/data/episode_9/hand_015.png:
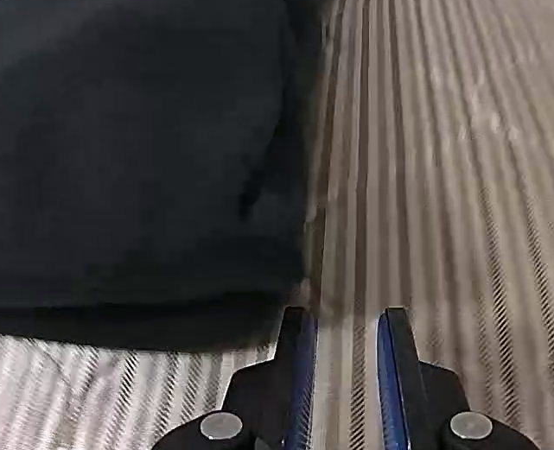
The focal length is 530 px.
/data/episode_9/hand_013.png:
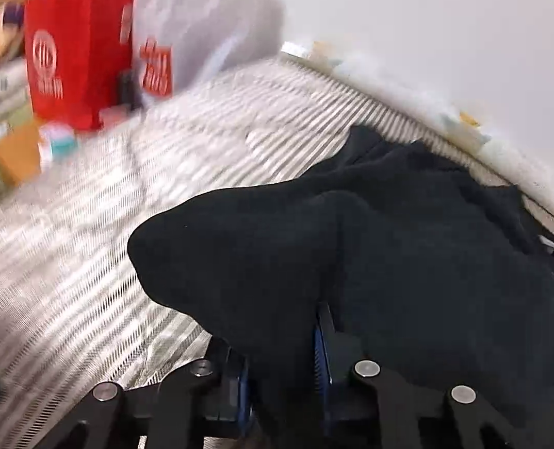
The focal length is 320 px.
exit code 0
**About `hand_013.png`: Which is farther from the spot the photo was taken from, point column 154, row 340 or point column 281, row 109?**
Point column 281, row 109.

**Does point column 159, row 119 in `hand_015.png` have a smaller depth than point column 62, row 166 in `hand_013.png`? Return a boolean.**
True

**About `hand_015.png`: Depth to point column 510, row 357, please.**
16.6 centimeters.

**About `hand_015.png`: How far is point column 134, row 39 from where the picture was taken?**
21.7 centimeters.

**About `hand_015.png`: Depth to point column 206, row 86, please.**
19.8 centimeters.

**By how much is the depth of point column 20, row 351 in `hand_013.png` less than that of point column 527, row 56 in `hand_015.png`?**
12.5 centimeters.

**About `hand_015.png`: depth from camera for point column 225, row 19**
22.0 centimeters.

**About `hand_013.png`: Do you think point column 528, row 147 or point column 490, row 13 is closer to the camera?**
Point column 490, row 13.

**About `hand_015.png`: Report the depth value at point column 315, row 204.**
21.8 centimeters.

